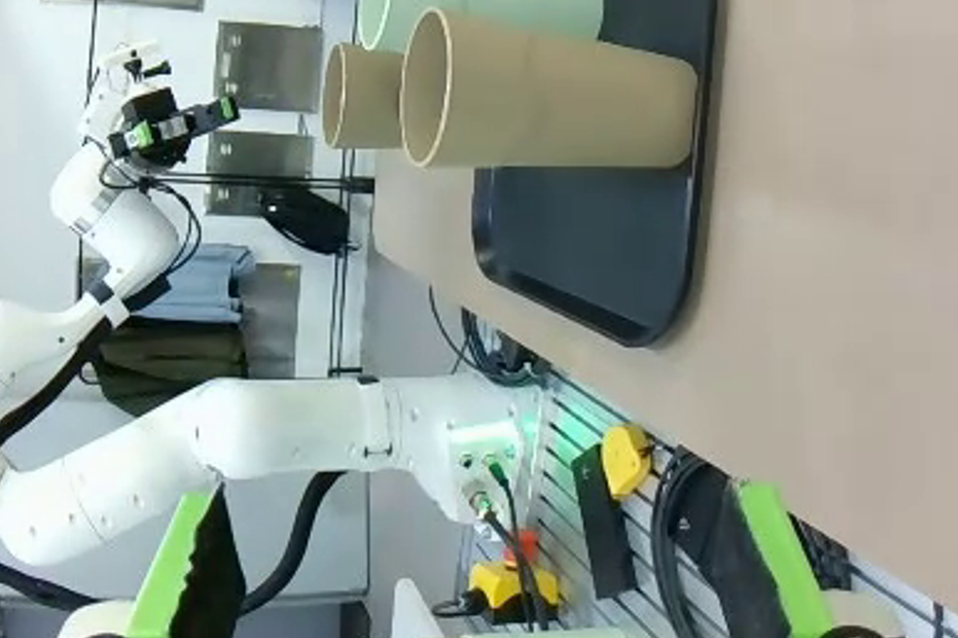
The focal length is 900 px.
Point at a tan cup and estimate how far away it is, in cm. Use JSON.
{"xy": [495, 95], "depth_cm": 44.0}
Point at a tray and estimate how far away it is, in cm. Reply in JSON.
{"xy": [594, 244], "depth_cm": 61.3}
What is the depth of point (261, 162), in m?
4.151
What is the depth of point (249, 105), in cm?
409.3
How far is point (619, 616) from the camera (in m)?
0.833
